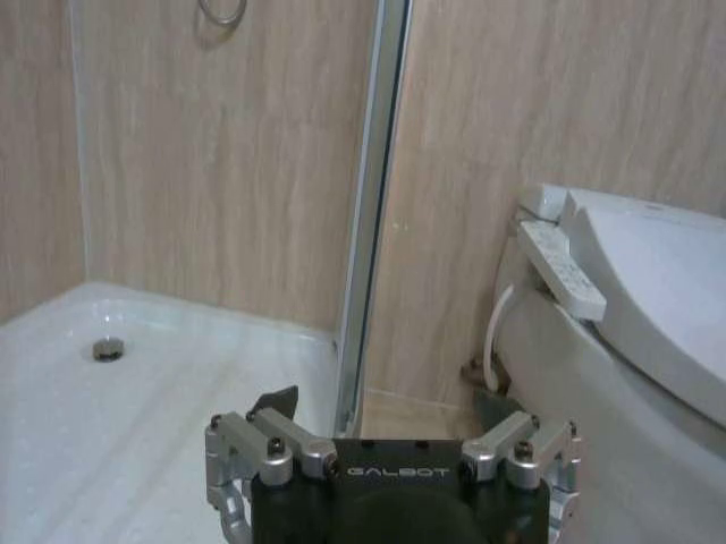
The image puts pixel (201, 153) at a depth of 1065 millimetres.
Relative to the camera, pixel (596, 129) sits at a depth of 1077 millimetres.
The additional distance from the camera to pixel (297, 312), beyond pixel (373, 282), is 413 millimetres.
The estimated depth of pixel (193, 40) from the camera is 1005 millimetres.
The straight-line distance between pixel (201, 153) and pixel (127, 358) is 464 millimetres.
